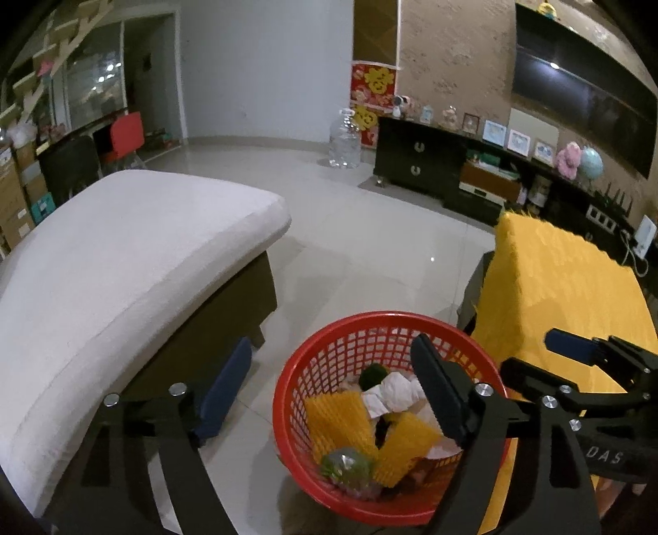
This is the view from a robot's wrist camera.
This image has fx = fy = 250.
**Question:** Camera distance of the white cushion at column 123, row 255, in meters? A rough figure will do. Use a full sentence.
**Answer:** The white cushion at column 123, row 255 is at a depth of 0.28 m.

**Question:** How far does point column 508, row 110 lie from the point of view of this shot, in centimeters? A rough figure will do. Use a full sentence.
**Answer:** The z-distance from the camera to point column 508, row 110 is 107 cm.

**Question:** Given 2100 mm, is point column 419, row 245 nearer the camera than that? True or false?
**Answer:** true

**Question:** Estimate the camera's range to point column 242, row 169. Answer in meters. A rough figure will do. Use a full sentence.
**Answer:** Point column 242, row 169 lies at roughly 1.73 m from the camera.

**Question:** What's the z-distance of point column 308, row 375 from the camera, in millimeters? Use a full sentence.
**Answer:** Relative to the camera, point column 308, row 375 sits at a depth of 234 mm.

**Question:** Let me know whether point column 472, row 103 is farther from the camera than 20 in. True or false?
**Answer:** true

